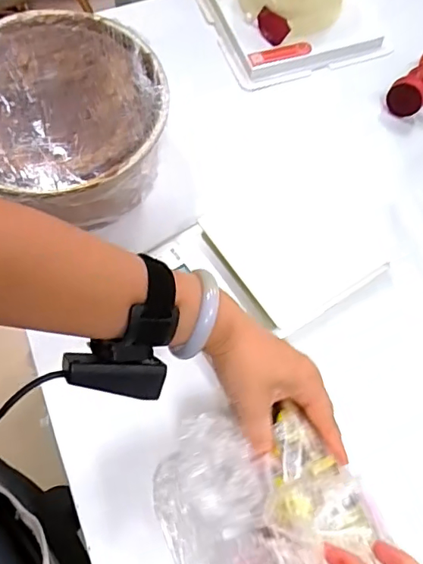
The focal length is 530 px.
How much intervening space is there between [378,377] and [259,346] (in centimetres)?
20.9

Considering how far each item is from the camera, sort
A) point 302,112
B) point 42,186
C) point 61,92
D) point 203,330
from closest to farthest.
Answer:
point 203,330
point 42,186
point 61,92
point 302,112

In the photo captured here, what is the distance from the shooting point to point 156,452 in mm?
456

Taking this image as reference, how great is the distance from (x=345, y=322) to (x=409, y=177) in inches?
7.38

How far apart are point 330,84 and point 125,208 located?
12.16 inches

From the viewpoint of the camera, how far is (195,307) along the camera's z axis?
355 mm

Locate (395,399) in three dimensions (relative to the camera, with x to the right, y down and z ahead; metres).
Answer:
(0.181, 0.116, 0.524)

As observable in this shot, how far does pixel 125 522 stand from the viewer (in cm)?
44.6

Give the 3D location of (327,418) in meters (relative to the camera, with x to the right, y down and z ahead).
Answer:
(0.087, 0.103, 0.400)

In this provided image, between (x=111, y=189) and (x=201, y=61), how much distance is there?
267 mm

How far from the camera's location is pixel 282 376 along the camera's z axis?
0.38 metres

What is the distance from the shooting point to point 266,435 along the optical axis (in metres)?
0.39

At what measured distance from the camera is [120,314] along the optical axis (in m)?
0.32

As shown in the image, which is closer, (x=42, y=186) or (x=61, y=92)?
(x=42, y=186)

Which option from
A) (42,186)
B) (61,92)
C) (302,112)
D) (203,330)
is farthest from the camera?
(302,112)

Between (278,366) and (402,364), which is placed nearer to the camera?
(278,366)

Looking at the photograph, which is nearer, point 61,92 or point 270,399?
point 270,399

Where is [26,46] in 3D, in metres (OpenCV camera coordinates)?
(-0.184, -0.234, 0.523)

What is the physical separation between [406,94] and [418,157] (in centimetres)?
8.5

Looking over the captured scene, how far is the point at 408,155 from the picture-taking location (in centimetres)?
60.6

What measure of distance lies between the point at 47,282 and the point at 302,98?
1.517 ft

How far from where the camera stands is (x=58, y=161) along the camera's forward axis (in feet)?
1.54

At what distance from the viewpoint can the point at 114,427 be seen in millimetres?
445
